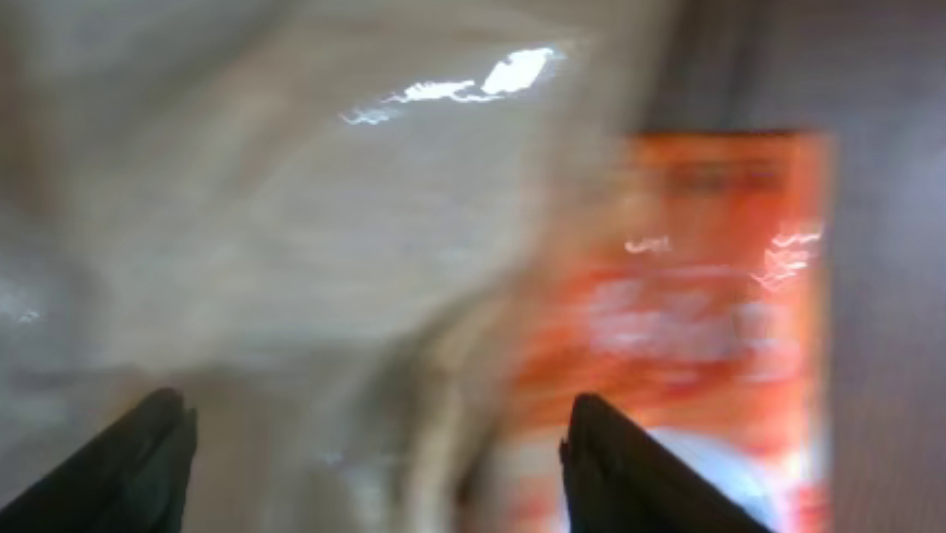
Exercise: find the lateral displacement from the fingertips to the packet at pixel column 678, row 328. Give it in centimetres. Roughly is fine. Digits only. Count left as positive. -5
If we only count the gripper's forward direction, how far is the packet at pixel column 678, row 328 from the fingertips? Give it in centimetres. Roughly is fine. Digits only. 2
